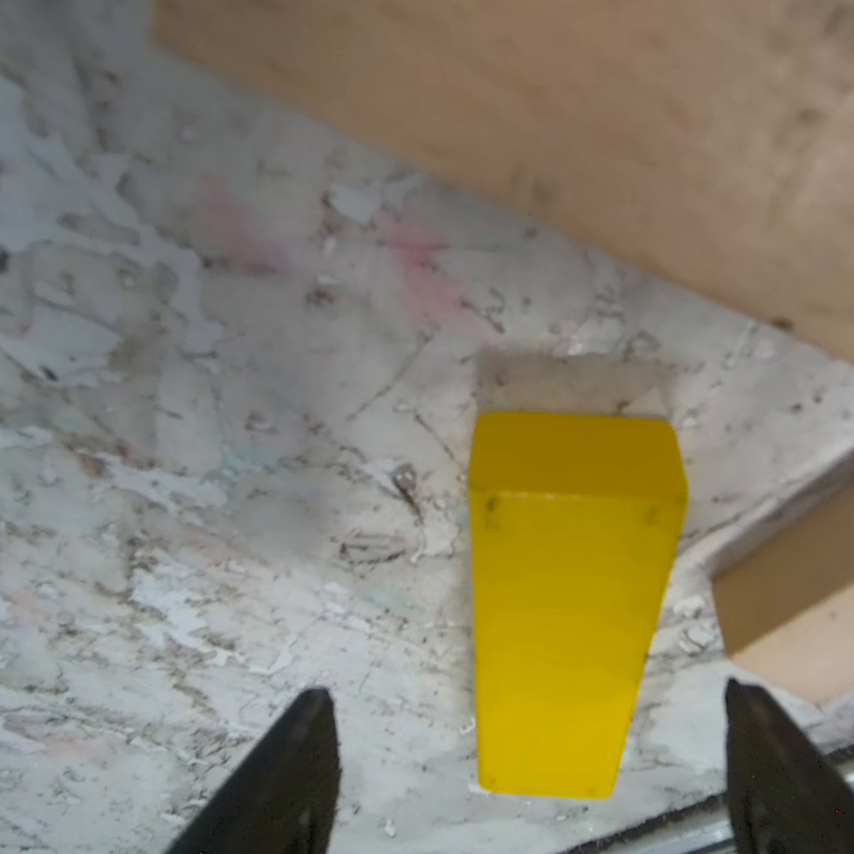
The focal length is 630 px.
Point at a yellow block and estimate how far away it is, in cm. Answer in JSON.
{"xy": [575, 482], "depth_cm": 8.4}
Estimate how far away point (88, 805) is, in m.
0.193
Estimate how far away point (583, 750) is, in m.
0.120
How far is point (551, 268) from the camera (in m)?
0.080
